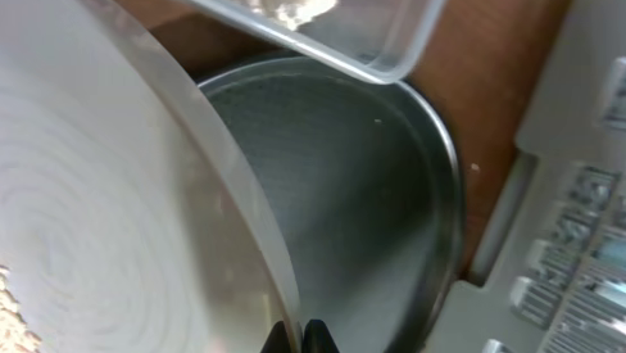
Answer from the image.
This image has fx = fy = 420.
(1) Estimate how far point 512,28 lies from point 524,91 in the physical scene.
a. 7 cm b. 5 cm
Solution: a
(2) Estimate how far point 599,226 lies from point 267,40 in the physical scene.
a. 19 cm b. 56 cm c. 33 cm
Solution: c
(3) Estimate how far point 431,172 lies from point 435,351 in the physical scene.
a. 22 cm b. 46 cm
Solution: a
